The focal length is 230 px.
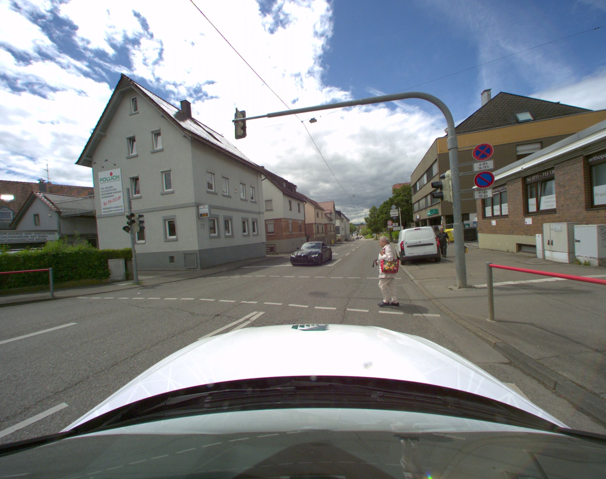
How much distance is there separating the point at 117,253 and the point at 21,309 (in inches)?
161

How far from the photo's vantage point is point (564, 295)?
4.51 m

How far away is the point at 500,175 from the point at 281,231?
21493 mm

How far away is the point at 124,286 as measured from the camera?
9.77 metres

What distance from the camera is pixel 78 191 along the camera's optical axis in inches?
1572

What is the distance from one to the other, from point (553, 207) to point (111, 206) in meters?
25.3

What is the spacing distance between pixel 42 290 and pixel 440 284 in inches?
575

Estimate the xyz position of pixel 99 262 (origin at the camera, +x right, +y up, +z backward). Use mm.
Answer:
(-9459, -1080, -10312)

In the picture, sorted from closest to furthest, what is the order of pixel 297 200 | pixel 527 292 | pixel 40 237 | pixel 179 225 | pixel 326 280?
pixel 527 292
pixel 326 280
pixel 179 225
pixel 40 237
pixel 297 200

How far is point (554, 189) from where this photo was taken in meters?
8.85

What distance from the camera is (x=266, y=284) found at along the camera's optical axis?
26.0 ft

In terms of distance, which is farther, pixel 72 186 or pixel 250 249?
pixel 72 186

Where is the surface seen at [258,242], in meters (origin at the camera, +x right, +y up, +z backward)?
(-4.69, -0.38, -21.99)

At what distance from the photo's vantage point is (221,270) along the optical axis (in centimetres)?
1345

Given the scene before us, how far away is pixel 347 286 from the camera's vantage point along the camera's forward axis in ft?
23.9

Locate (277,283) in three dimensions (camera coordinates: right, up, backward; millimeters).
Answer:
(-1078, -1592, -8141)

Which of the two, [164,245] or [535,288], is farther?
[164,245]

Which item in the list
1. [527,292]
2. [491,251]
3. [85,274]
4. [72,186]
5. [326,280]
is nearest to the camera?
[527,292]

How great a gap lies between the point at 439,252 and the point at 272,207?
2164cm

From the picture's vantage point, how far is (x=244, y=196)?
20135 millimetres

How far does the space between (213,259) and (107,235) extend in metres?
8.59

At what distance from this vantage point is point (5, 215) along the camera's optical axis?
34807mm

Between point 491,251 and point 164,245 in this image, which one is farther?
point 164,245
